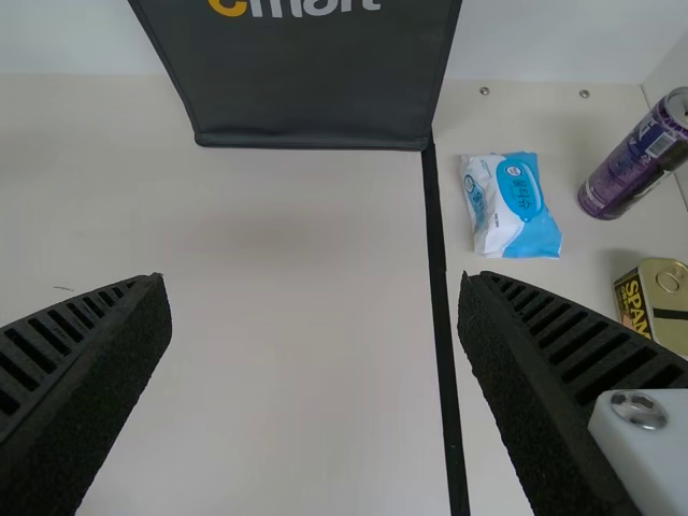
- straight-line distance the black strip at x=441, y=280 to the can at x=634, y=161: 22.6 cm
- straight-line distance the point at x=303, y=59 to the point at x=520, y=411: 41.7 cm
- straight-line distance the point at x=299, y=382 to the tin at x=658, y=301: 36.2 cm
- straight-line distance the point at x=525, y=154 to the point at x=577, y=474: 48.3 cm
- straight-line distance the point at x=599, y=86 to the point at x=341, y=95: 39.6 cm
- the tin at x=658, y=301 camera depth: 41.1 cm
